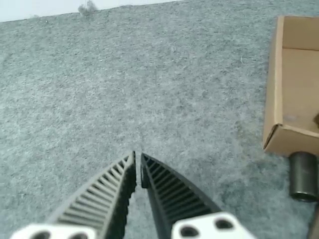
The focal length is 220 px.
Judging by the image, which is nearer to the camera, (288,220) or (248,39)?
(288,220)

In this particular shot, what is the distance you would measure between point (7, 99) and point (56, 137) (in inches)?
3.52

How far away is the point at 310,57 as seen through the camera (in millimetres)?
238

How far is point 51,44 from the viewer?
0.30 m

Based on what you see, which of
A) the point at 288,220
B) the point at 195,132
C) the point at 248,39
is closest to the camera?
the point at 288,220

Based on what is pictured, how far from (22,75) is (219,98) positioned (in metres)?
0.23

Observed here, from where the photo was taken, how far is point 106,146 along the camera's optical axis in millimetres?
201

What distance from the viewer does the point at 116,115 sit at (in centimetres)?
21.8

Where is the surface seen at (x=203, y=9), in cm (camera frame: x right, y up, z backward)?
(5.8, 14.7, -29.6)

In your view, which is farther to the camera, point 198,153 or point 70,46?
point 70,46

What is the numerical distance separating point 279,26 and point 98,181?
0.723 feet

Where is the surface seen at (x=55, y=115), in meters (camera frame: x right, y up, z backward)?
(-0.107, 0.006, -0.231)

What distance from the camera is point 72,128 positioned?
0.22 metres

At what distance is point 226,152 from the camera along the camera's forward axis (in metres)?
0.18

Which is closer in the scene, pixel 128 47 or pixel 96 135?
pixel 96 135

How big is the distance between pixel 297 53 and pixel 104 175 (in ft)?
0.80

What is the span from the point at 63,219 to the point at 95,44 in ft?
0.81

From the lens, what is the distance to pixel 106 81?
0.802 feet

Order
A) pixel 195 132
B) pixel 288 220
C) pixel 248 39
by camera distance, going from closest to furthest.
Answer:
pixel 288 220 → pixel 195 132 → pixel 248 39

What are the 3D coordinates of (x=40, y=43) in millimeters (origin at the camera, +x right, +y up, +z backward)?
(-159, 104, -302)

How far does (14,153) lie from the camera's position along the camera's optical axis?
0.21 metres

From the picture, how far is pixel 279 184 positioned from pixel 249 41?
0.17 meters

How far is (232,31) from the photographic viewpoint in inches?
10.69
